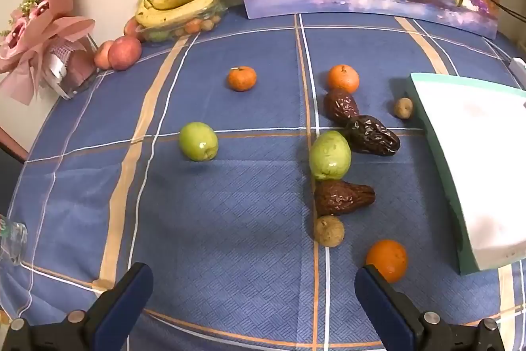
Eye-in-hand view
Input: For the green fruit near (198,140) to end up at the orange near (387,254), does it shift right or left?
(A) right
(B) left
Output: (A) right
Input: Is the green fruit near (198,140) narrow enough for the fingers, given they open to 2 cm?
(A) No
(B) Yes
Output: (A) No
Input: When the green fruit near (198,140) is the comparison point, does the orange near (387,254) sit closer to the camera or farther from it?
(A) farther
(B) closer
Output: (B) closer
Input: To get to the orange near (387,254), what vertical direction in the photo does the green fruit near (198,140) need to move in?
(A) down
(B) up
Output: (A) down
